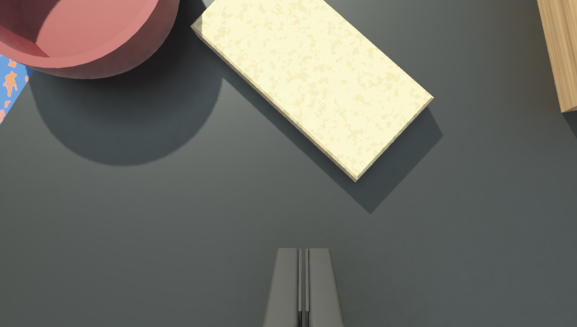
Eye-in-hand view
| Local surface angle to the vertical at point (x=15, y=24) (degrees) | 14 |
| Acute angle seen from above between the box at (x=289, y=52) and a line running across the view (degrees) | 43 |
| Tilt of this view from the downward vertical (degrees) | 7 |
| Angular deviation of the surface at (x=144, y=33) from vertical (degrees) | 2 |
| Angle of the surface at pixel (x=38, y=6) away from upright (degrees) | 90 |
